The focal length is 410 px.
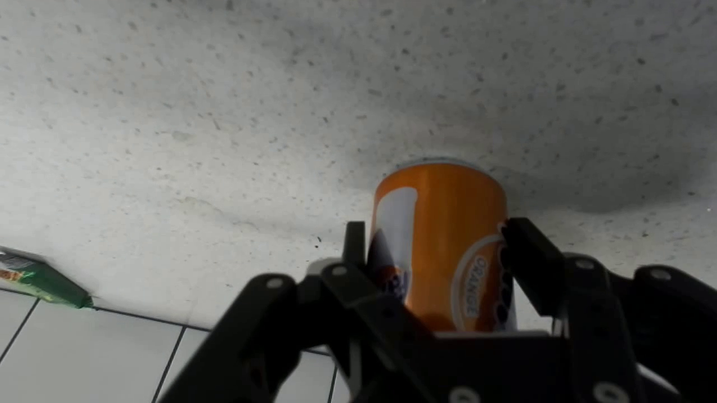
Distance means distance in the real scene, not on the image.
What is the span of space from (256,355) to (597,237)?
0.151 metres

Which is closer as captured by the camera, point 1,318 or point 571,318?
point 571,318

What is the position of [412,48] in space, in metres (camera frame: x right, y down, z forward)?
(0.015, -0.044, 0.117)

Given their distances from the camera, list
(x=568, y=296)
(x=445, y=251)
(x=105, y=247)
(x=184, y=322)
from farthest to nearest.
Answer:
1. (x=184, y=322)
2. (x=105, y=247)
3. (x=445, y=251)
4. (x=568, y=296)

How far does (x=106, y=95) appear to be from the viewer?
16.4cm

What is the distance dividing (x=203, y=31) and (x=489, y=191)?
11.2cm

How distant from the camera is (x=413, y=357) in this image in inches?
3.16

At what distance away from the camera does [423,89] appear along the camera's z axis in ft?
0.422

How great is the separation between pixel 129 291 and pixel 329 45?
40.3cm

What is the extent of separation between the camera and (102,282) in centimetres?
41.4

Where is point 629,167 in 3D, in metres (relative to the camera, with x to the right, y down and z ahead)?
(0.090, -0.012, 0.138)

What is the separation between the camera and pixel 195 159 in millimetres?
190

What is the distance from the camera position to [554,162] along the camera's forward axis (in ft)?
0.468

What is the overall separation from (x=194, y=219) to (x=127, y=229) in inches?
2.79

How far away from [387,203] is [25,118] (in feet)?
0.572

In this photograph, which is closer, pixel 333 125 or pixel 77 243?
pixel 333 125

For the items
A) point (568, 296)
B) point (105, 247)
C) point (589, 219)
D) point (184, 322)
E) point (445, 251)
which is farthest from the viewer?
point (184, 322)

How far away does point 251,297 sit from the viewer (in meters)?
0.110

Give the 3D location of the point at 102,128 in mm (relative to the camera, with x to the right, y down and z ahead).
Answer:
(-116, -33, 184)

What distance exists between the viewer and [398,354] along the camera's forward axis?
0.082 meters

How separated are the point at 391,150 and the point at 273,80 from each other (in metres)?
0.050

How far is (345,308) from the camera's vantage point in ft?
0.337
